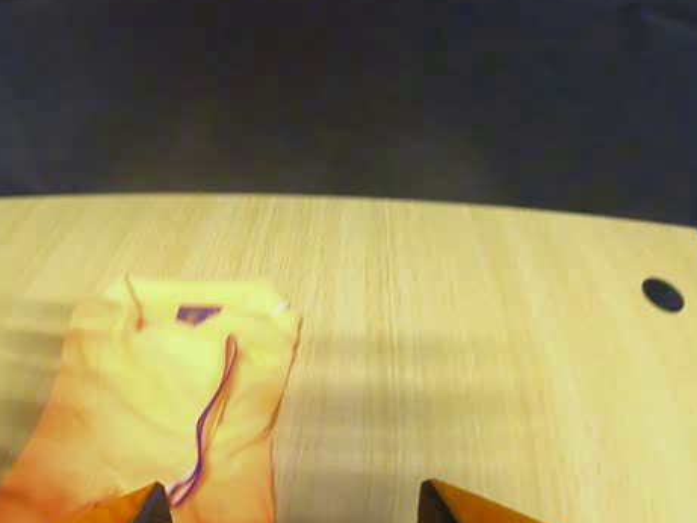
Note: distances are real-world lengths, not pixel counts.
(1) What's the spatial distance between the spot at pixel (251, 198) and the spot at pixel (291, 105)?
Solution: Looks like 153 mm.
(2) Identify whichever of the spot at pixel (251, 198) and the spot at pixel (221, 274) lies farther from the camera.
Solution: The spot at pixel (251, 198) is more distant.
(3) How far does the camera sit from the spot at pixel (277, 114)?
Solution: The depth is 468 mm.
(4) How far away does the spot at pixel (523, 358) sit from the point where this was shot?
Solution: 390 mm from the camera.
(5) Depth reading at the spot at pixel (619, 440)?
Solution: Roughly 325 mm.
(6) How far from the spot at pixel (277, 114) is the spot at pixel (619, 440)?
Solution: 463 mm
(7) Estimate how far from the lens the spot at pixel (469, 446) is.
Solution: Estimated at 319 mm.
